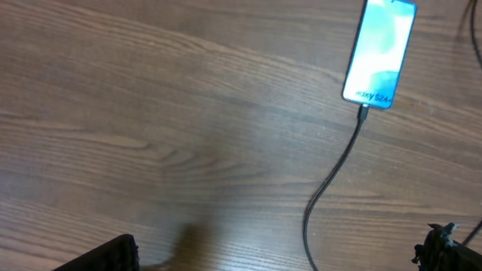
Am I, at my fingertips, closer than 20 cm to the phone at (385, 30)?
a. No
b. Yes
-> a.
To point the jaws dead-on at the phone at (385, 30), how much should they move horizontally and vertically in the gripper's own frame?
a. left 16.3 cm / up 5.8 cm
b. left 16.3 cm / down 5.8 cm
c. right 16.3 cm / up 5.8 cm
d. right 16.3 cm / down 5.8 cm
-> c.
